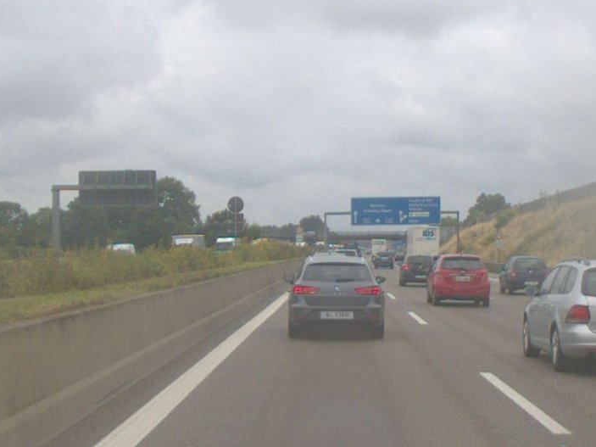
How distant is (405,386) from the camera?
1566cm

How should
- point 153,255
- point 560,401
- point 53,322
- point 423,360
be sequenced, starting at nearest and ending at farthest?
point 53,322
point 560,401
point 423,360
point 153,255

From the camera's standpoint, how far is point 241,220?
64.8 metres

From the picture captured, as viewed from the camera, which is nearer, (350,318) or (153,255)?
(350,318)

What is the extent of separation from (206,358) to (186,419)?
278 inches

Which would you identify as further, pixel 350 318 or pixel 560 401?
pixel 350 318

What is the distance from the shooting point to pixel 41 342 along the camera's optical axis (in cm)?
1127

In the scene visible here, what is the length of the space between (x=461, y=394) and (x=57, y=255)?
964cm

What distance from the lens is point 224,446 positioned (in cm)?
1067

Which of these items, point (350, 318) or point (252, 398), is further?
point (350, 318)

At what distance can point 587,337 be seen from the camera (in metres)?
16.3

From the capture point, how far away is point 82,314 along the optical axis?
43.2ft

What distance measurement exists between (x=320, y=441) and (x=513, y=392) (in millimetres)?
4713

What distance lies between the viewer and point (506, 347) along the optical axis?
2239 cm

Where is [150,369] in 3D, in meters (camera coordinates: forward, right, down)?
(16.61, -1.78, 1.68)

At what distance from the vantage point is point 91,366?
13262mm

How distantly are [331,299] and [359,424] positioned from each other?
10.6 metres

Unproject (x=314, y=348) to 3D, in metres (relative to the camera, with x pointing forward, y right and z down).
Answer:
(22.57, 0.27, 1.96)

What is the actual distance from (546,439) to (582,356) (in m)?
5.55

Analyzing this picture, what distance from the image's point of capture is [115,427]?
11.8m

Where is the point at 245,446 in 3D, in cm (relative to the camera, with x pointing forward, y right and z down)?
(1079, -41, 167)

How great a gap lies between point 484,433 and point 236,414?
260 cm

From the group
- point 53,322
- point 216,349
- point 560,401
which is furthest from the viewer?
point 216,349
